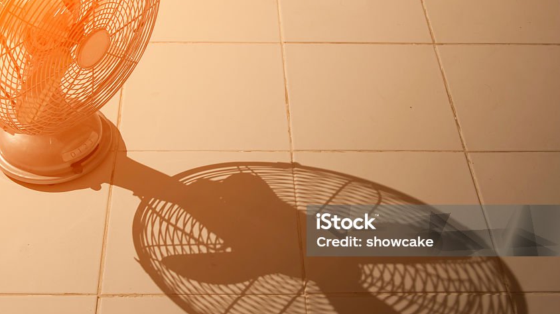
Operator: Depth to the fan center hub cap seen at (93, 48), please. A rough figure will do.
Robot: 143 centimeters
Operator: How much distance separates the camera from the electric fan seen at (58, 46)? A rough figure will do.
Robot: 138 centimeters
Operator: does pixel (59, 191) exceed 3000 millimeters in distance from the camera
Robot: No
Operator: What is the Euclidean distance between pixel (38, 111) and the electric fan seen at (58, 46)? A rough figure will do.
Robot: 11 centimeters
